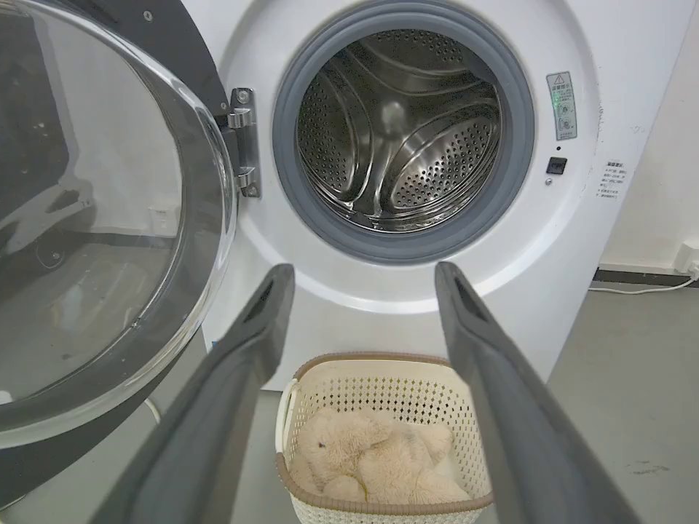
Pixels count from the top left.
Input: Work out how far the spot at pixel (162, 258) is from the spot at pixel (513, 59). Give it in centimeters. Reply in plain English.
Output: Looks like 43.8 cm.
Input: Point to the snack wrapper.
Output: I'd need a view that shows the snack wrapper, and this one doesn't.
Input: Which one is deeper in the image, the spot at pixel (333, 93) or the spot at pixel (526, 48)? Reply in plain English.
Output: It would be the spot at pixel (333, 93).
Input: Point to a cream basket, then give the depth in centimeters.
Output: (376, 364), 59.4 cm
